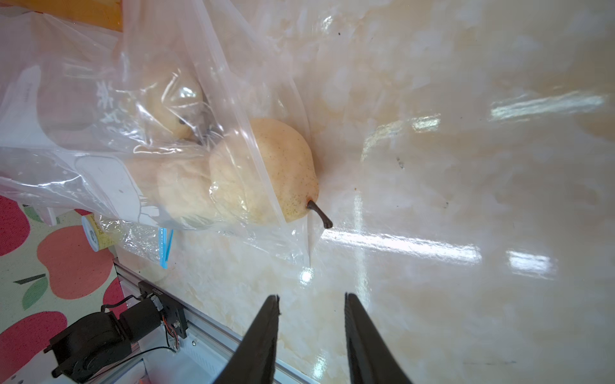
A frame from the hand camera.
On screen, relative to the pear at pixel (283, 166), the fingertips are lower.
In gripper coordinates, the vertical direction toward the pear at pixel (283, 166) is up.
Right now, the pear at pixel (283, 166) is 7.1 cm from the gripper tips.
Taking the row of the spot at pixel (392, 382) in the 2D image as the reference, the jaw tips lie above it.
